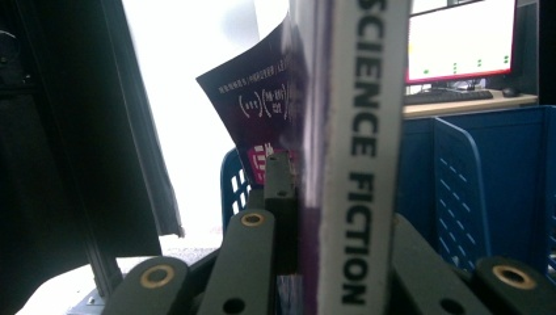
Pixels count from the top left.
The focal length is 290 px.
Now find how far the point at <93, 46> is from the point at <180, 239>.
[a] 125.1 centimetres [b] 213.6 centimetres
a

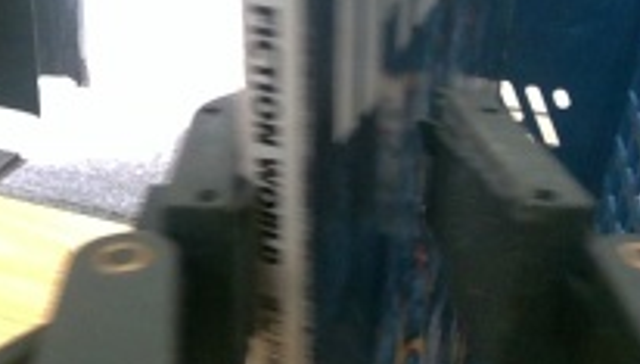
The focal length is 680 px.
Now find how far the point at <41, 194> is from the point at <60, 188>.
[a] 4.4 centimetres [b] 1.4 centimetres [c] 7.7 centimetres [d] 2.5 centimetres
a

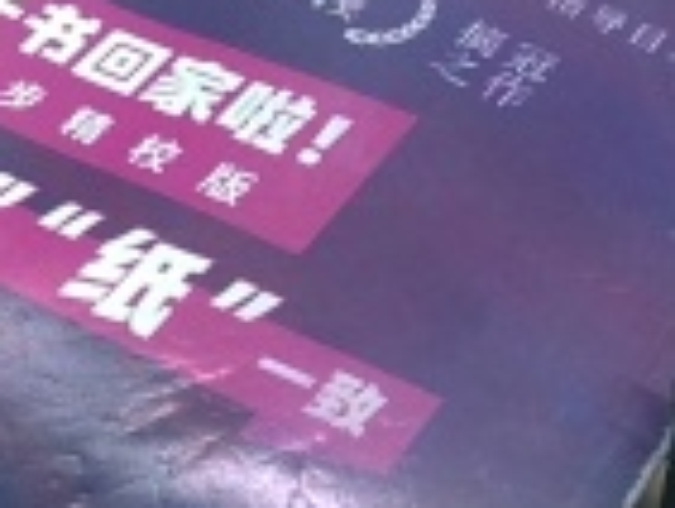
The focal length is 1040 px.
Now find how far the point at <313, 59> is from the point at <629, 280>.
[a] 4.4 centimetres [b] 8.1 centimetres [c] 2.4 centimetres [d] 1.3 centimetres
a

